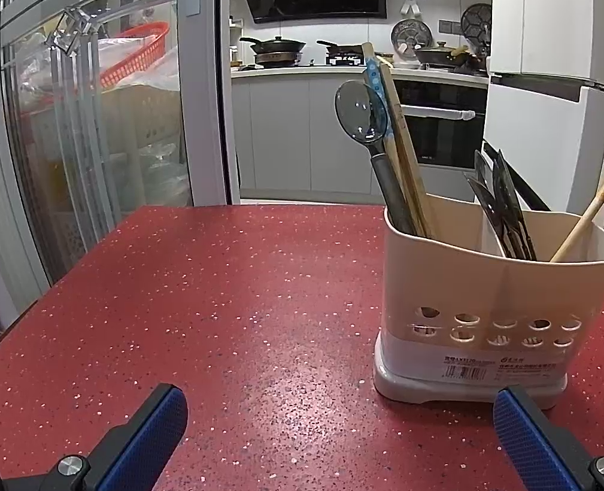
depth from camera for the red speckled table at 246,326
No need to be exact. It's about 34 centimeters away.
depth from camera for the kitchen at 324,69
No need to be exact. It's about 179 centimeters away.
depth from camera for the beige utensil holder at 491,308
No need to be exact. It's about 19 centimeters away.
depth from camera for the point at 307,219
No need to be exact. It's about 55 centimeters away.
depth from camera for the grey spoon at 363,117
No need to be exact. It's about 24 centimeters away.
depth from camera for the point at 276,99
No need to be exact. It's about 194 centimeters away.
